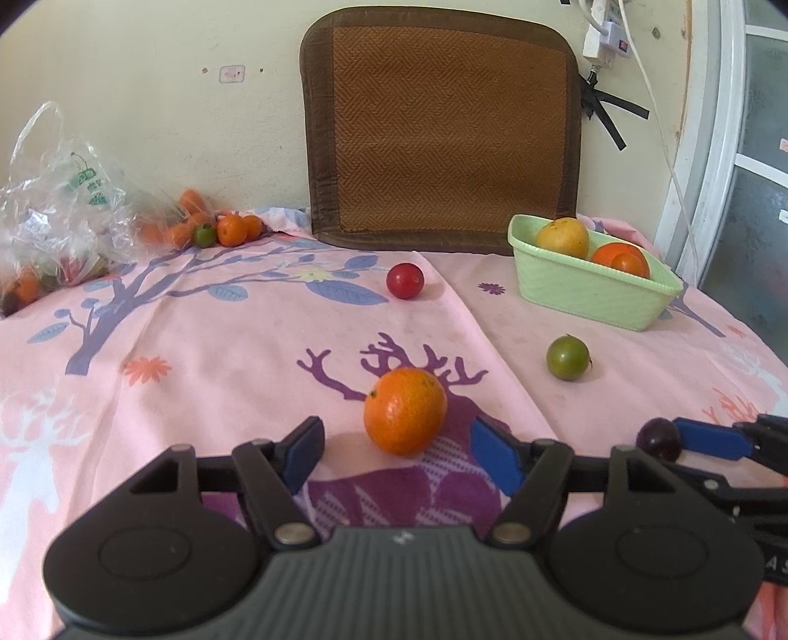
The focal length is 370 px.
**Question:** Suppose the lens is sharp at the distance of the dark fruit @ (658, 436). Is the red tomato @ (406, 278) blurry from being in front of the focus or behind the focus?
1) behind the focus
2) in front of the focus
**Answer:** 1) behind the focus

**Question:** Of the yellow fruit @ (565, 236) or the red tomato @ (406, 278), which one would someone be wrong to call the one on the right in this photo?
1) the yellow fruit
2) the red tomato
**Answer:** 2) the red tomato

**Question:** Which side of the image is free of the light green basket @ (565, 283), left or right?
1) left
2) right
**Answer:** 1) left

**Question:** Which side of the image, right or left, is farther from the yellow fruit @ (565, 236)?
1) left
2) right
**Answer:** 1) left

